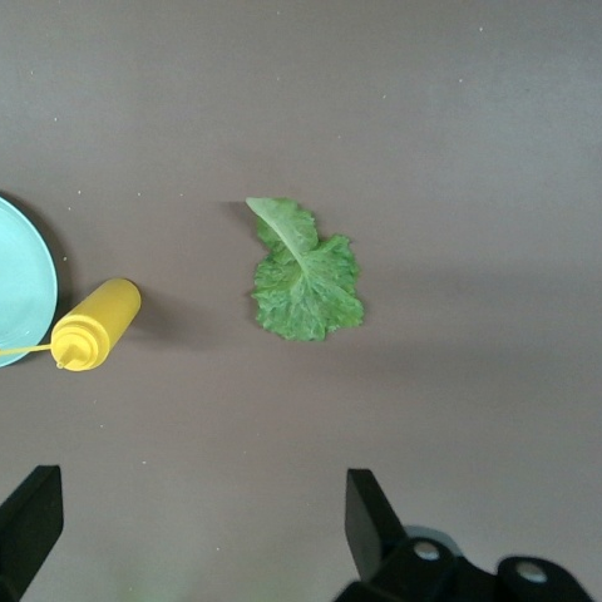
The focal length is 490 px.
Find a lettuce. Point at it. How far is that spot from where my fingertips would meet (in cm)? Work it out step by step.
Where the fingertips would meet: at (208, 479), depth ≈ 16.4 cm
Lettuce: at (302, 271), depth ≈ 49.8 cm
Ahead = object depth − fingertip depth = 49.8 − 16.4 = 33.4 cm
Right of the fingertips ≈ 7.5 cm
Down from the fingertips ≈ -9.2 cm
Distance = √(ahead² + right² + down²) = √(33.4² + 7.5² + (-9.2)²) = 35.4 cm
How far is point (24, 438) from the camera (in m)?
0.57
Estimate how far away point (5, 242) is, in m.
0.50
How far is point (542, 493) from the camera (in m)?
0.58
